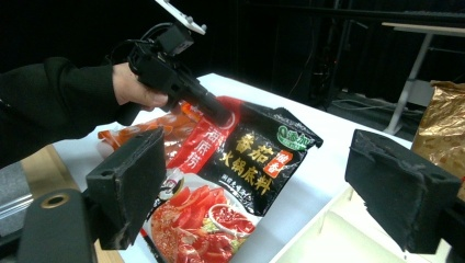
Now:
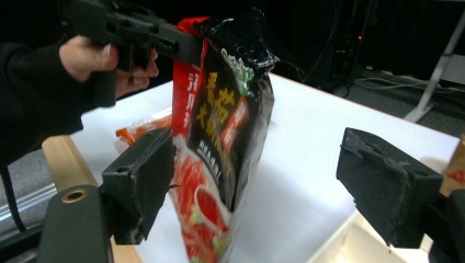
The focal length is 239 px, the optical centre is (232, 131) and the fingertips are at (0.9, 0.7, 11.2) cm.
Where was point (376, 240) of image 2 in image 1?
[353, 226]
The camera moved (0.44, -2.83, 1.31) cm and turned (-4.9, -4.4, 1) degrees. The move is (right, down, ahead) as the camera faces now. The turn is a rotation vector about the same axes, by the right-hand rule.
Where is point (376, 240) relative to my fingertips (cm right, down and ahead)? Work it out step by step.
Same point in image 1: (353, 226)
Lens distortion: small
Corrected for the turn = (353, 226) rotated by (4.9, 4.4, -1) degrees = (374, 204)
Parallax in y = 204 − 240 = -36 px
Pixels from centre = 204 − 131 = 73 px
Depth = (focal length × move down − pixels from centre × move ahead) / parallax = (239 × (-2.83) − 73 × 1.31) / (-36) = (-676.37 − 95.63) / (-36) = -772 / (-36) = 21.4 cm
Right of the camera ≈ 13.1 cm
Down from the camera ≈ 9.9 cm
From the fingertips = (right, down, depth) − fingertips = (13.1, 9.9, 21.4) − (0.9, 0.7, 11.2) = (12.2, 9.2, 10.2) cm
Between the fingers? no
